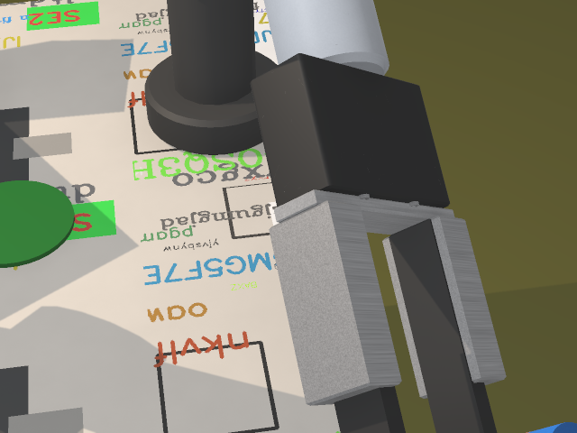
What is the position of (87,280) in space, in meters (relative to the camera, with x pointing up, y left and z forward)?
(-0.046, 0.144, 0.857)

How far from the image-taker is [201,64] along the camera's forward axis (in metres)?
0.93

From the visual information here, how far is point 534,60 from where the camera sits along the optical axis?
215.6cm

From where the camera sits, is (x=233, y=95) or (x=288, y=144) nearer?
(x=288, y=144)

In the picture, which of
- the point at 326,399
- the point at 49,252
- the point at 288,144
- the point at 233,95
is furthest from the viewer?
the point at 233,95

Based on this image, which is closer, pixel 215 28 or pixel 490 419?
pixel 490 419

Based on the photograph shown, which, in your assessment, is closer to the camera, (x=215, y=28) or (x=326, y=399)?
(x=326, y=399)

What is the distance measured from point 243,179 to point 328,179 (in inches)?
18.96

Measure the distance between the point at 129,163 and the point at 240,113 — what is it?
98 mm

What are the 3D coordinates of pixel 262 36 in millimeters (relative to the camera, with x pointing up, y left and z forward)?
(164, 23, 1092)

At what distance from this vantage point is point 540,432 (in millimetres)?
428

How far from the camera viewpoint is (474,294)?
19.99 inches

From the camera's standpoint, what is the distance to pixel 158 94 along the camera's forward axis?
38.07 inches

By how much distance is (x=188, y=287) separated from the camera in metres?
0.85

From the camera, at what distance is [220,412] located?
2.515 ft

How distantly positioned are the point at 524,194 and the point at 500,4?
56.3 centimetres

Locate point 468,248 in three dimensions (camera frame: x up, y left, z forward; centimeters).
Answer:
(-1.4, -7.8, 51.7)

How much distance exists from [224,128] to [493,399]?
0.77 metres

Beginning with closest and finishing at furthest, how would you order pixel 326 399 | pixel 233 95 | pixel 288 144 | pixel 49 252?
pixel 326 399 → pixel 288 144 → pixel 49 252 → pixel 233 95

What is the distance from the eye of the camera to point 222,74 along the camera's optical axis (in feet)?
3.08

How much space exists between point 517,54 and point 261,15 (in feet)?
3.76

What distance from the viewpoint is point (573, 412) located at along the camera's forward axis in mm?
1556

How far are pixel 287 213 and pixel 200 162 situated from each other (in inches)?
19.55
